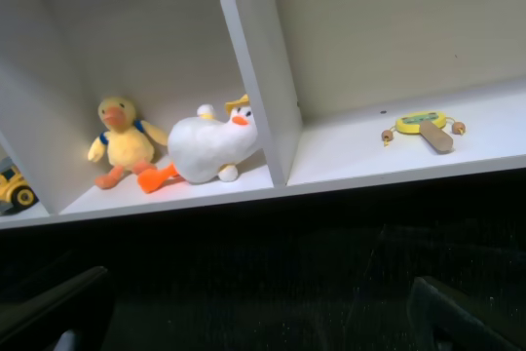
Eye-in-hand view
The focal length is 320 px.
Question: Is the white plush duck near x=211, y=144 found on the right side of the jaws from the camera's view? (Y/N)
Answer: N

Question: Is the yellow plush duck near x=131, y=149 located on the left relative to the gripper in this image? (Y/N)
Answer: Y

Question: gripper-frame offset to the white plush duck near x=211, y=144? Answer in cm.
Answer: Go 6.3 centimetres left, 5.8 centimetres down and 24.8 centimetres forward.

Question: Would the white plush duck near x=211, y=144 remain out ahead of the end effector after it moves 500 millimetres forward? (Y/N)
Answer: N

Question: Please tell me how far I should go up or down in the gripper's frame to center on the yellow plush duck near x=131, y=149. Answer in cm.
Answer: Move 10.6 centimetres down.

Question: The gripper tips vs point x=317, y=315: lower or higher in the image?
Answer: In the image, the gripper tips appear higher than point x=317, y=315.

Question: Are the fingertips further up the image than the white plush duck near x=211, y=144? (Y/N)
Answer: N.

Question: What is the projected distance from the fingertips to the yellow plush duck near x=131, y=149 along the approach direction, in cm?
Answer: 34.5 centimetres or so.

